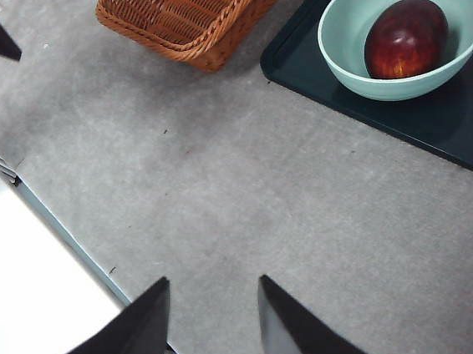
hand lateral shift for the dark tray seen at (x=434, y=120) - right 17.9 centimetres
planar end effector move to the teal bowl seen at (x=348, y=20) - right 12.0 centimetres, up 9.8 centimetres
the wicker basket seen at (x=202, y=44) horizontal offset from tool tip - left 0.9 centimetres
the wicker basket seen at (x=202, y=44) ahead of fingertips along the gripper's axis - 28.0 centimetres
